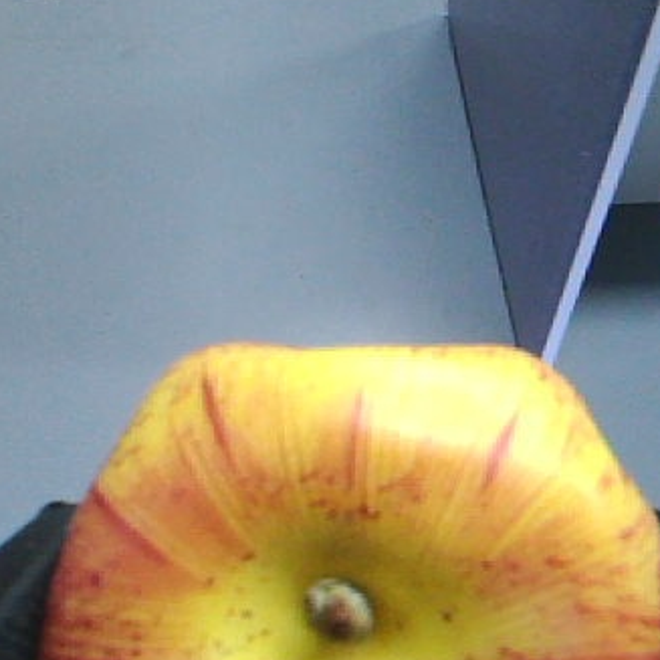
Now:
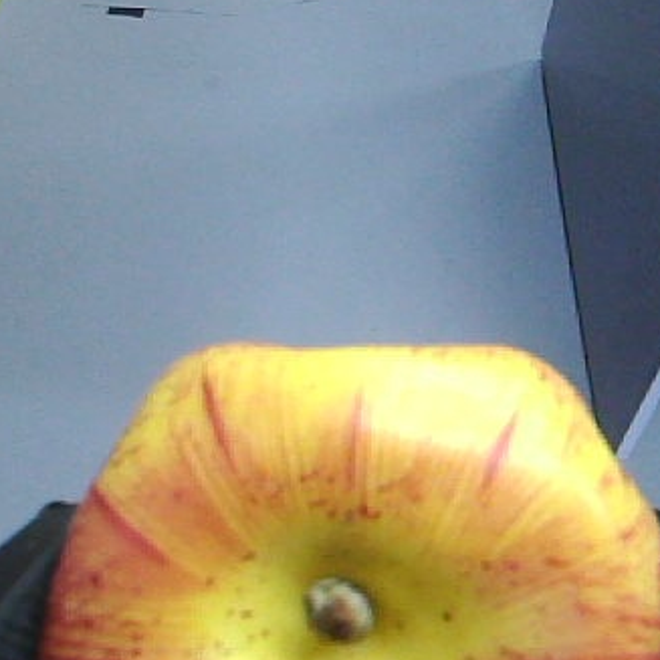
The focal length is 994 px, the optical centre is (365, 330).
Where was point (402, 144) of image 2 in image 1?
[319, 102]
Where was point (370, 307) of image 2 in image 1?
[297, 256]
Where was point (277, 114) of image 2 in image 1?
[195, 80]
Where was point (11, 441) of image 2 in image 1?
out of view
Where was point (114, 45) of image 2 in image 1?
[28, 24]
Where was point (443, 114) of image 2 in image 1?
[356, 71]
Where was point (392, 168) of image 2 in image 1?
[310, 125]
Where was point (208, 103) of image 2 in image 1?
[126, 74]
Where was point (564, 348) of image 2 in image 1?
[484, 281]
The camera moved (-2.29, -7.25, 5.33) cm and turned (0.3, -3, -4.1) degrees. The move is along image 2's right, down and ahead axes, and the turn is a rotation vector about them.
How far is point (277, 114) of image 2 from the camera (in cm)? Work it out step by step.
In image 1: (195, 80)
Lens distortion: small
With the camera's turn undone = (195, 80) rotated by (-0.3, 3, 4.1) degrees = (266, 78)
Parallax in y = 78 - 114 = -36 px
Pixels from centre = 78 - 330 = -252 px
Depth = (focal length · move down - pixels from centre · move ahead) / parallax = (994 · (-7.25) - (-252) · 5.33) / (-36) = (-7206.5 - (-1343.16)) / (-36) = -5863.34 / (-36) = 162.9 cm
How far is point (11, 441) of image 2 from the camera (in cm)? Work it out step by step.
In image 1: out of view, so can't triangulate
Depth ≈ 124.3 cm
